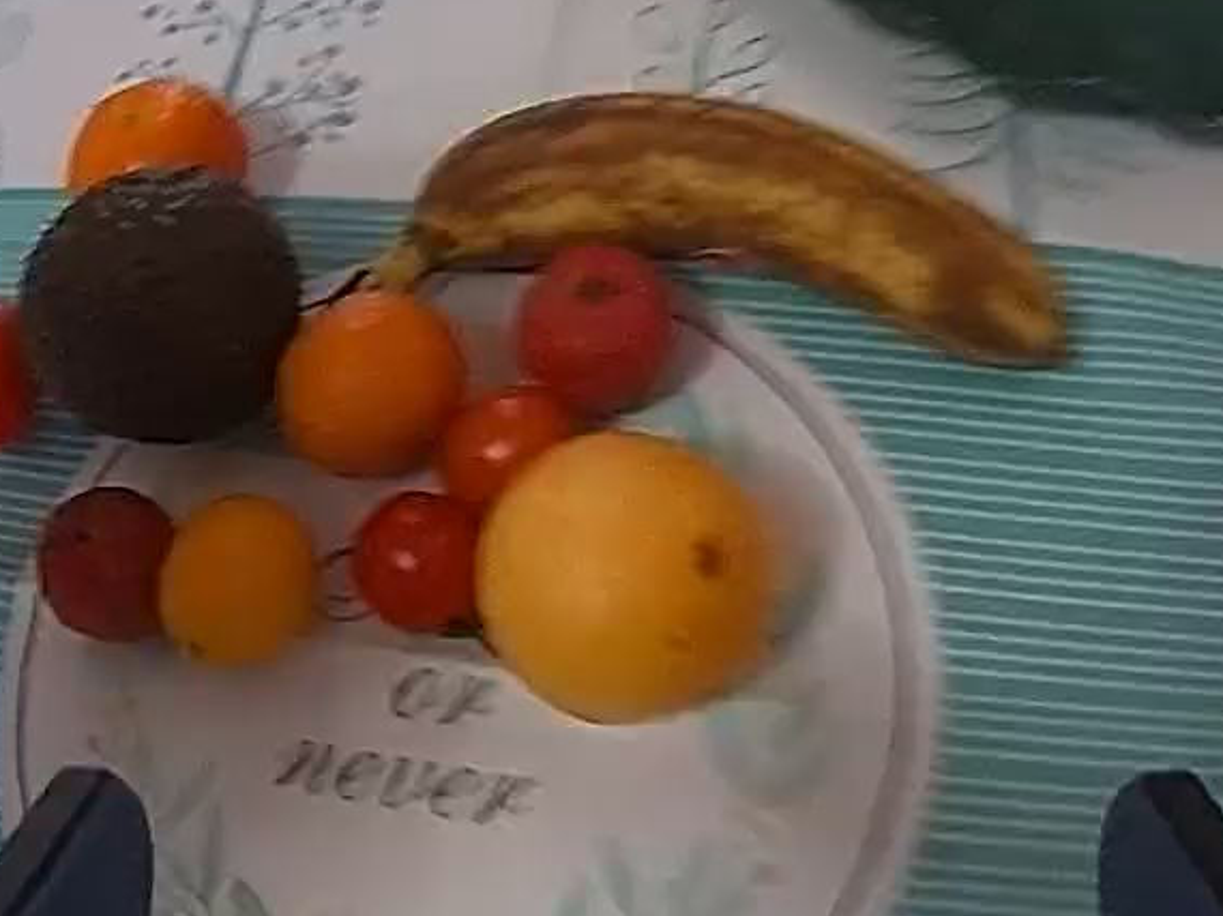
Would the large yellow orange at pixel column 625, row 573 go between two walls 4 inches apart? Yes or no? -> yes
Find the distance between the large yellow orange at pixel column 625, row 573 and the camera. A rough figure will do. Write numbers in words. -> nine inches
